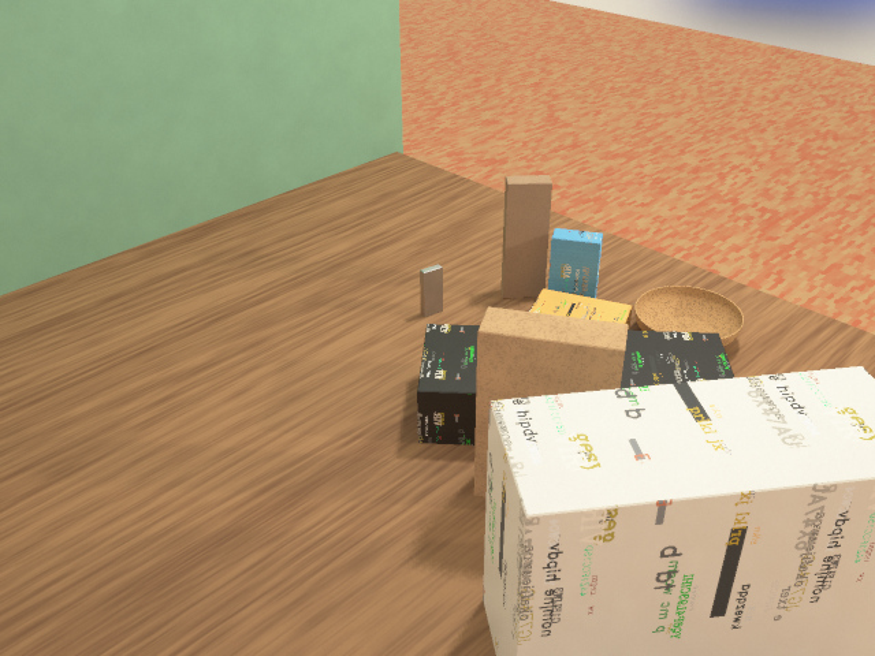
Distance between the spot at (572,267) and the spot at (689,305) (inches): 4.8
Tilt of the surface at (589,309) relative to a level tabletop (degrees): 0
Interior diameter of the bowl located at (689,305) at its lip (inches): 3.8
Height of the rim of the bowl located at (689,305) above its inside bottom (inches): 0.9
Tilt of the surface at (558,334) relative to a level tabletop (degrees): 1
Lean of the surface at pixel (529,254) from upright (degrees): 0
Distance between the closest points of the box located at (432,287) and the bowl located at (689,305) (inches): 7.3
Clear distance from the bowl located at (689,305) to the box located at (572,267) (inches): 1.7
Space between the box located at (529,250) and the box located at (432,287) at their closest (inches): 2.6
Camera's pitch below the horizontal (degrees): 33
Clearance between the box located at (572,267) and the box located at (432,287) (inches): 4.2
